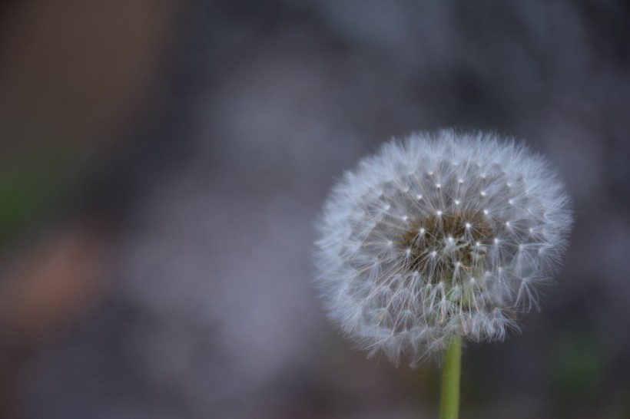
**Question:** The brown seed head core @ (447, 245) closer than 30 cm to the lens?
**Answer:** yes

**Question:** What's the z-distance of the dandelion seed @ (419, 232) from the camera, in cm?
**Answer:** approximately 13.8 cm

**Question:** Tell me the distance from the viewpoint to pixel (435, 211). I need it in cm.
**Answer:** approximately 13.9 cm

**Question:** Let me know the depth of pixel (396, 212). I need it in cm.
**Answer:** approximately 14.3 cm

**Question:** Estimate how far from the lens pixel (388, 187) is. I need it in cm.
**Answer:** approximately 14.8 cm

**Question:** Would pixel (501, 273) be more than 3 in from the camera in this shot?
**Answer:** yes

